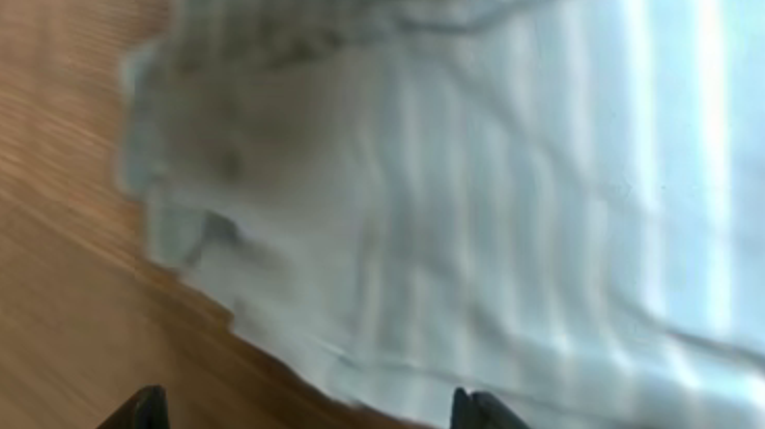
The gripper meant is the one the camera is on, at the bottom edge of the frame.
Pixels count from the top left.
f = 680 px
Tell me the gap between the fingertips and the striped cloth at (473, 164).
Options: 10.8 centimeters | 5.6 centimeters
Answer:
5.6 centimeters
